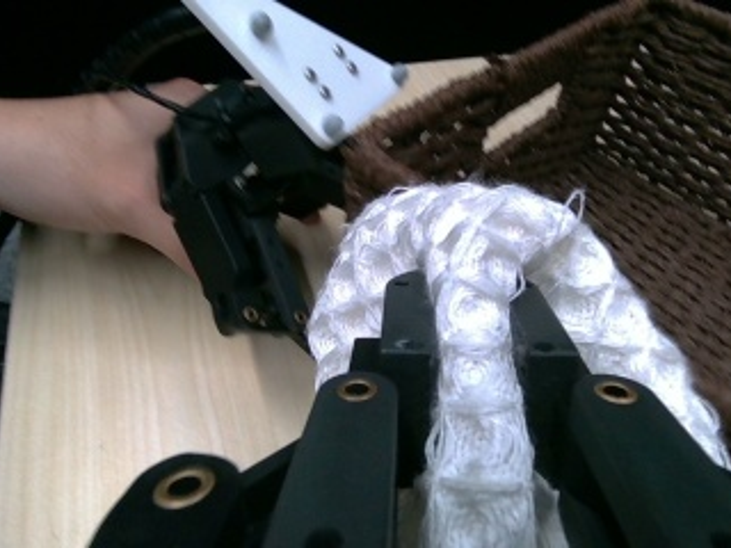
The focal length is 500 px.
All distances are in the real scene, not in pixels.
The distance separating pixel (268,430) and pixel (113,117) is roughly 152 millimeters.
The distance separating pixel (611,428) and pixel (471,101) is roughly 176 millimeters.
The distance separating pixel (55,355) and pixel (133,195) is roughly 89 millimeters.
The distance from the camera to pixel (113,117) is 224 millimeters.
Of pixel (611,428) and pixel (133,195), the more distant from the viewpoint is pixel (133,195).
The z-distance from the camera to pixel (471,101) is 207 millimeters.
